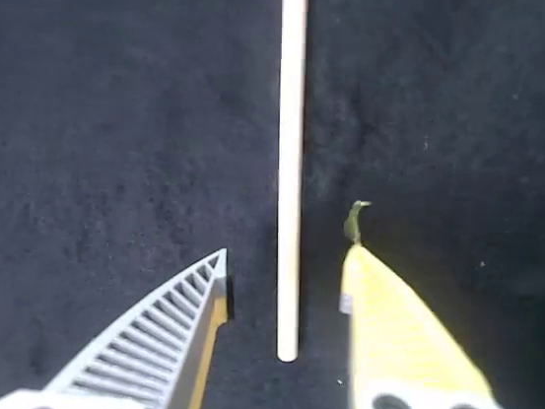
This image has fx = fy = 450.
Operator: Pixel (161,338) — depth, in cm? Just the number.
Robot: 9.6
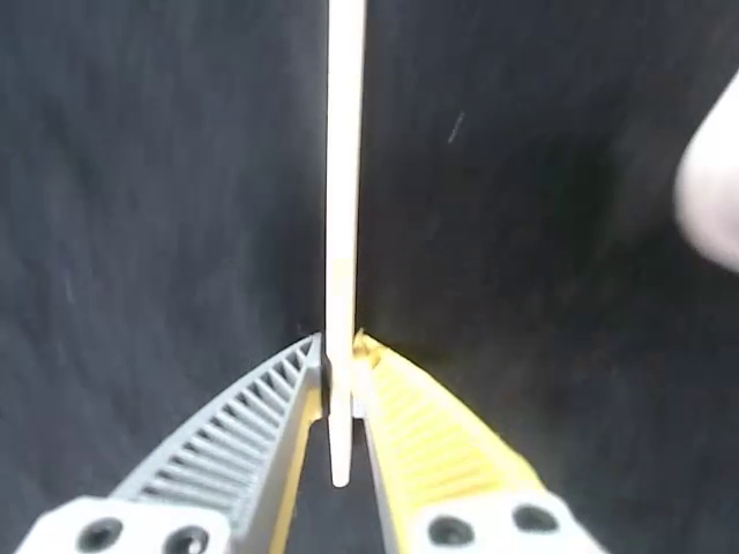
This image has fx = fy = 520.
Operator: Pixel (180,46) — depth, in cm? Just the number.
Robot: 9.4
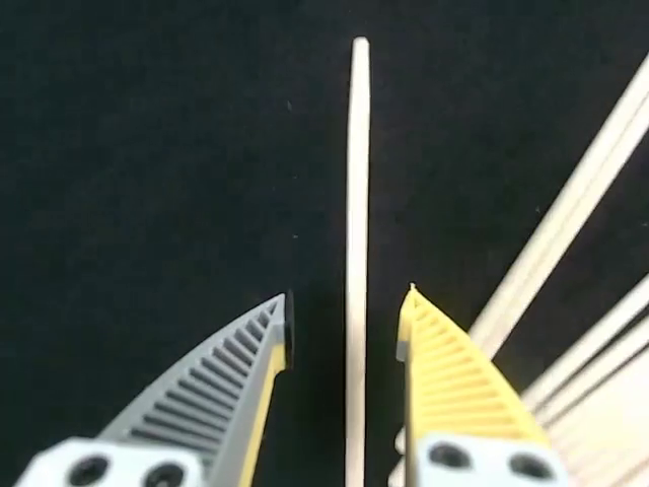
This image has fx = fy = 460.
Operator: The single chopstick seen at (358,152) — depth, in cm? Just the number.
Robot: 13.8
